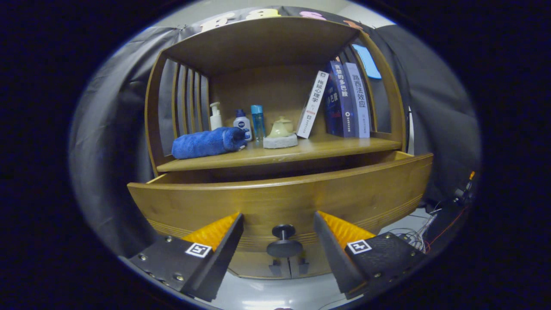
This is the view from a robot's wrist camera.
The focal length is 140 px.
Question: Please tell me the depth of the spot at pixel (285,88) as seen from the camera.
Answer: Approximately 19.8 inches.

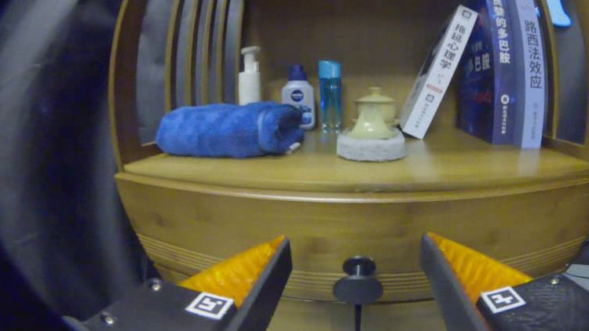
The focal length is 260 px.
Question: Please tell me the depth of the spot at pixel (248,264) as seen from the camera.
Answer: Approximately 4.9 inches.

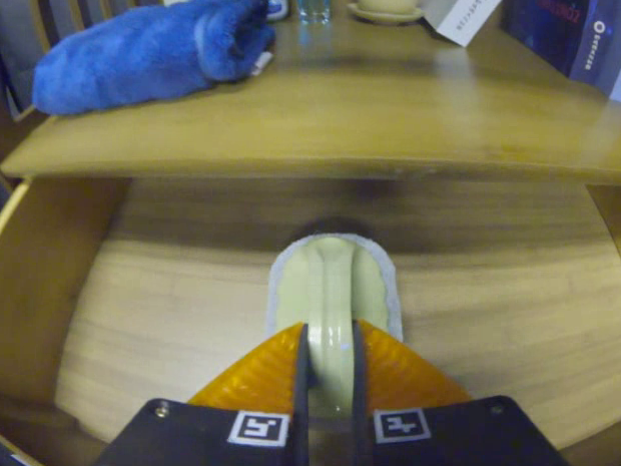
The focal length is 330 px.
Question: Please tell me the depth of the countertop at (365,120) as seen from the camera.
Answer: Approximately 6.1 inches.

